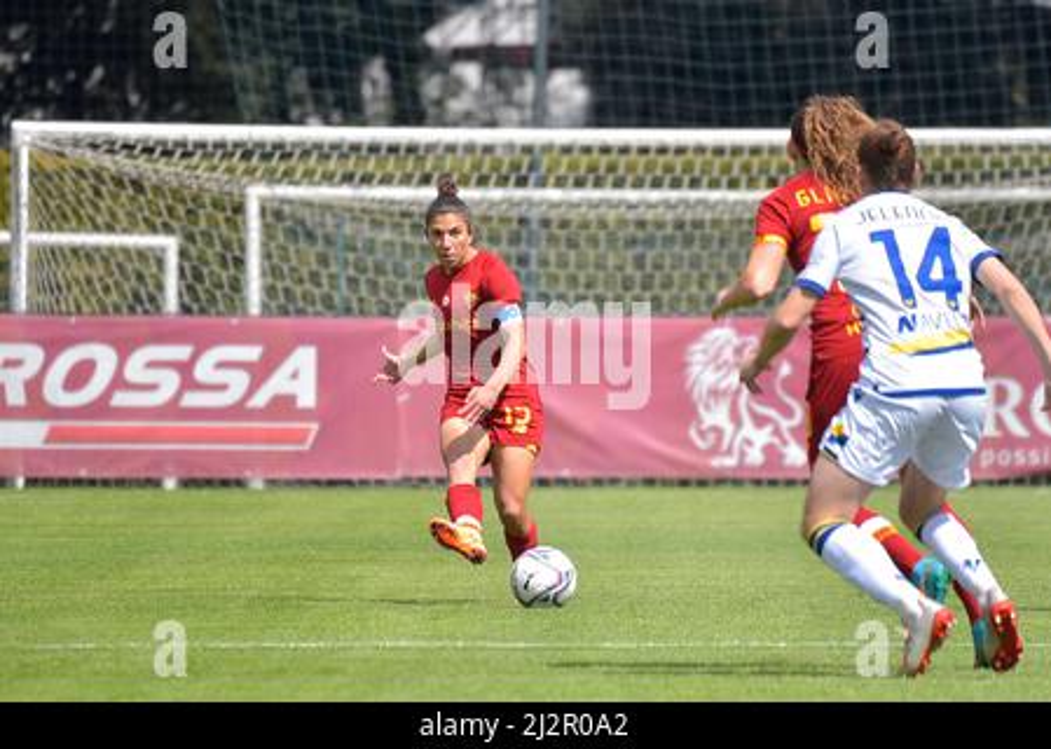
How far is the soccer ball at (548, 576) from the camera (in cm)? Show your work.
Opposite edges: (510, 576), (578, 576)
Physical span ≈ 30.1 cm
Apparent span = 578 - 510 = 68 px
Focal length ≈ 2460 px
Distance = focal length * physical span / apparent span = 2460 * 30.1 / 68 = 1088.9 cm
